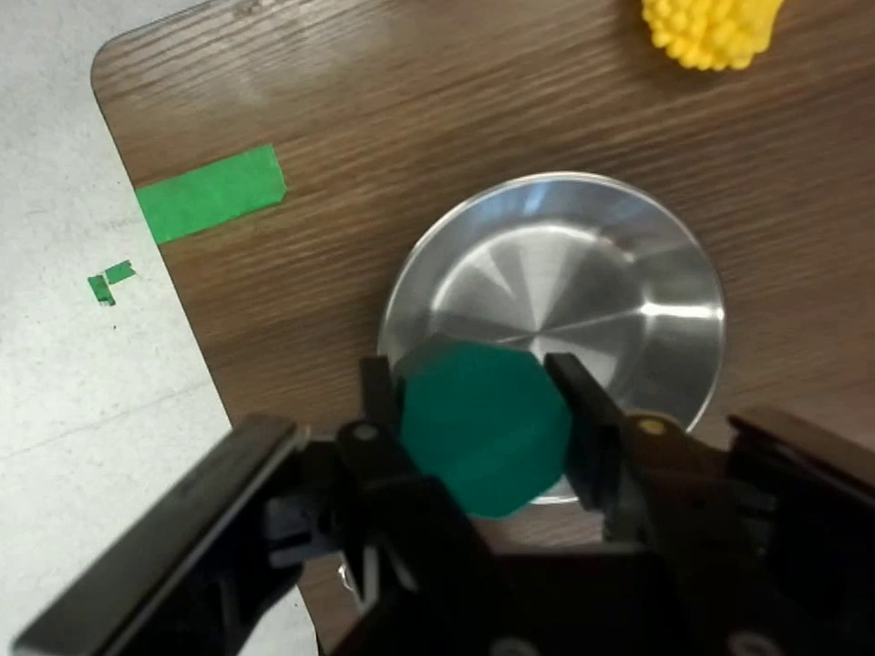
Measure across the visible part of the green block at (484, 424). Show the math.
Physical size ≈ 4.1 cm
Opposite edges: (483, 517), (486, 343)
Apparent size = √((486 − 483)² + (517 − 343)²) = 174 px
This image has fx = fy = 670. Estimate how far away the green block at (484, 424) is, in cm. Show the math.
Depth = focal length × physical size ÷ apparent size = 670 × 4.1 ÷ 174 = 15.8 cm
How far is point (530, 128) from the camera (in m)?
0.271
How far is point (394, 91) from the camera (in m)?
0.268
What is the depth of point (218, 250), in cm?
28.6
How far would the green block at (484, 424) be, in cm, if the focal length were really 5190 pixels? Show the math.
Depth = focal length × physical size ÷ apparent size = 5190 × 4.1 ÷ 174 = 122.3 cm
